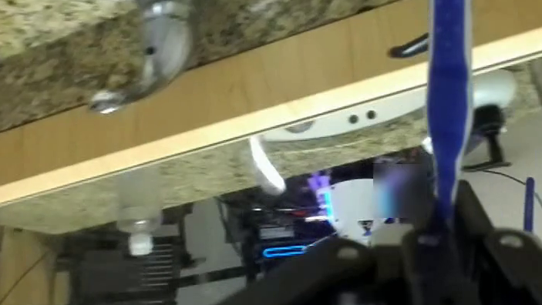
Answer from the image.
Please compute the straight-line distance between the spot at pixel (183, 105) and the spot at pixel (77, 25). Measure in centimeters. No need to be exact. 15 cm
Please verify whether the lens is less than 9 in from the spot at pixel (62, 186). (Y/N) N
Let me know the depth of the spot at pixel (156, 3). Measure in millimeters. 430 mm
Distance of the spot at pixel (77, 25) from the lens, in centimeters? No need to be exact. 56 cm
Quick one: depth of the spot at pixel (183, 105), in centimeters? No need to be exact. 49 cm
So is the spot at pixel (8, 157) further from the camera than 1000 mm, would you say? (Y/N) N
